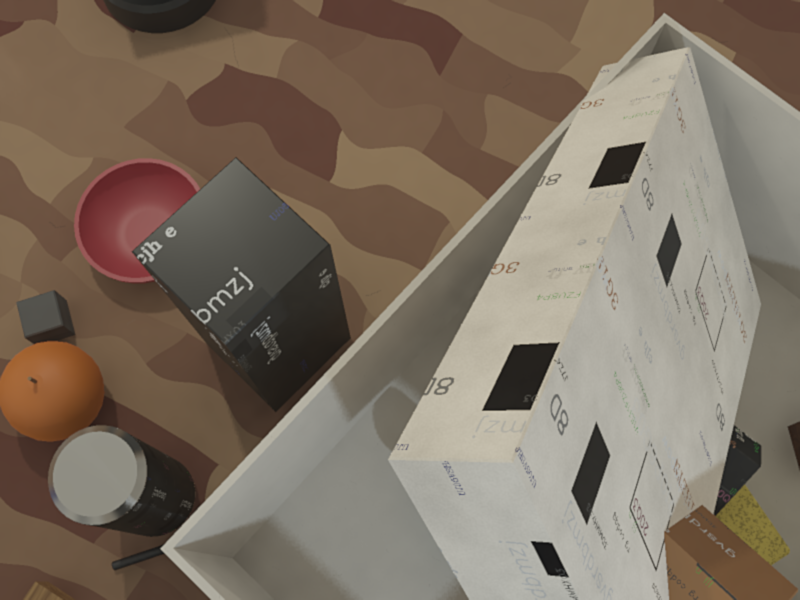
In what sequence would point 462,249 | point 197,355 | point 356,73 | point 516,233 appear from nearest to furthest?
point 516,233, point 462,249, point 197,355, point 356,73

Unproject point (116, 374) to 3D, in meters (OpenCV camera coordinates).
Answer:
(-0.196, 0.052, 0.667)

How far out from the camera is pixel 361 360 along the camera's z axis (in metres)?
0.521

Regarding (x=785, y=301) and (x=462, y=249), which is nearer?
(x=462, y=249)

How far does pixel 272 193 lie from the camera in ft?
1.628

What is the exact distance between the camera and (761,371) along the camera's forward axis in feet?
2.172

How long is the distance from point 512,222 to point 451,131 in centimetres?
14.4

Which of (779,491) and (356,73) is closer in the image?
(779,491)

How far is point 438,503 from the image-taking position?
0.361m

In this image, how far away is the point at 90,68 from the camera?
28.94 inches

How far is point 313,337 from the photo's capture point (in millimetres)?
593

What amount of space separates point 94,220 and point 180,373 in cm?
12.6

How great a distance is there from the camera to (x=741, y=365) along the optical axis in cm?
57.7

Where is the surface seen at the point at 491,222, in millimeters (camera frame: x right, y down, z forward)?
(52, -44, 546)

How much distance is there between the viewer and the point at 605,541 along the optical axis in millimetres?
388

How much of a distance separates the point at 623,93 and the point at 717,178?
0.284ft

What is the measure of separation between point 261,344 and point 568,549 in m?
0.223
